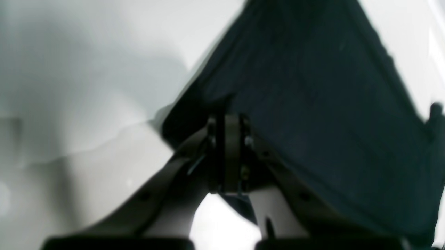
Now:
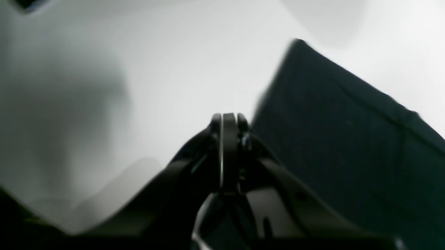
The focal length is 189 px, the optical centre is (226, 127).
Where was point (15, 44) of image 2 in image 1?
out of view
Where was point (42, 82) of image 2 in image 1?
out of view
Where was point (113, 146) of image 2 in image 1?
out of view
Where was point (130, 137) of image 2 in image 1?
out of view
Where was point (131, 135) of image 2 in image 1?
out of view
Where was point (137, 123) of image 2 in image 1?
out of view
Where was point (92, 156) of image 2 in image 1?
out of view
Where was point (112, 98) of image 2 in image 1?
out of view
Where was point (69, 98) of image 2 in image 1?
out of view
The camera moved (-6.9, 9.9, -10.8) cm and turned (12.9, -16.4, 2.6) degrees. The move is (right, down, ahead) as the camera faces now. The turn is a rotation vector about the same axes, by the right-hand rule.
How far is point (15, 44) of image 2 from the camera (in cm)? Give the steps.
Same point in image 1: out of view, so can't triangulate
Estimated depth ≈ 25.5 cm
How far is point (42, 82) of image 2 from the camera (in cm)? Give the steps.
Same point in image 1: out of view, so can't triangulate
Estimated depth ≈ 24.9 cm
